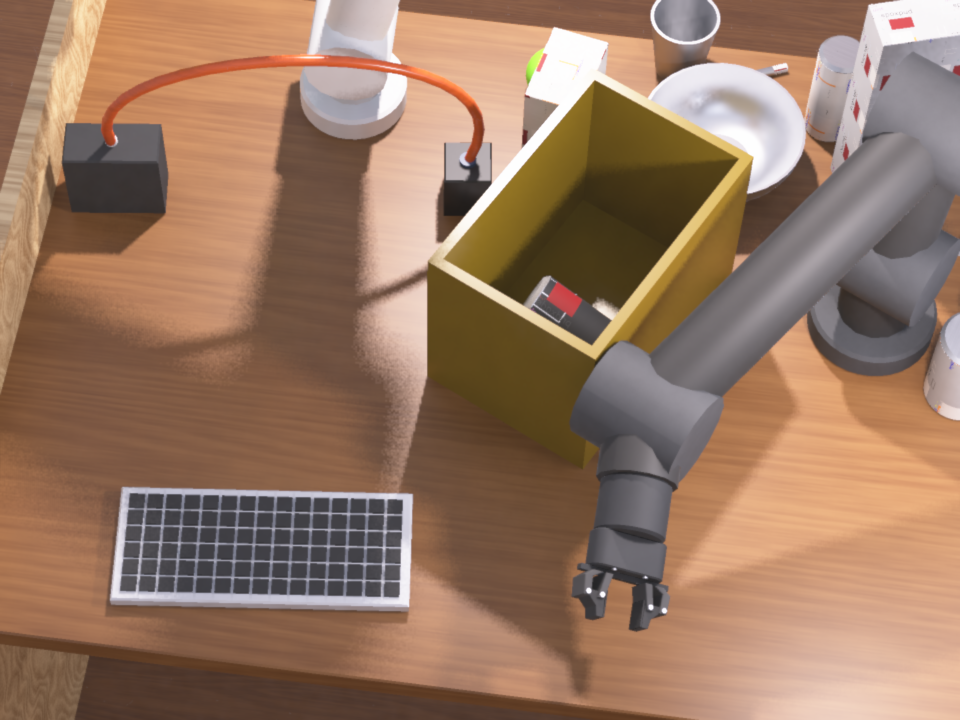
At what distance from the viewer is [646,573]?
2.391 metres

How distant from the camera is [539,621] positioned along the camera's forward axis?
99.07 inches

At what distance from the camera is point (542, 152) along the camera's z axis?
258.0 cm

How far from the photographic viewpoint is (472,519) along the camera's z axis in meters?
2.576

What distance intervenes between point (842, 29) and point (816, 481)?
1.456 meters

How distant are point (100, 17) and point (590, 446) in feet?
2.659

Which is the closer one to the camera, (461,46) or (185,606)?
(185,606)

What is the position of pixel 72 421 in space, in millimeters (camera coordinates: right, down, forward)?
(-431, 65, 2628)

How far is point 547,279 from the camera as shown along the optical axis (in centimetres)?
258.9

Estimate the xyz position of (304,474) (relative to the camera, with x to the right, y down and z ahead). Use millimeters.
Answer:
(-184, 120, 2600)

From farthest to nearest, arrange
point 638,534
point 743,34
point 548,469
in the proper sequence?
point 743,34, point 548,469, point 638,534

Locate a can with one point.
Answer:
(830, 87)

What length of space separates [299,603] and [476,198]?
0.518 m

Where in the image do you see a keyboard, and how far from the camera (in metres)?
(263, 549), 2.534 metres

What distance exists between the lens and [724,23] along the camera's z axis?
3.897 m

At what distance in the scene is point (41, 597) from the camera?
251.9cm

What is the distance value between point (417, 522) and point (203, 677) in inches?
32.31

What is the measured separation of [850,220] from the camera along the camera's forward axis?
7.936ft

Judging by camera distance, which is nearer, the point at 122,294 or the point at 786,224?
the point at 786,224
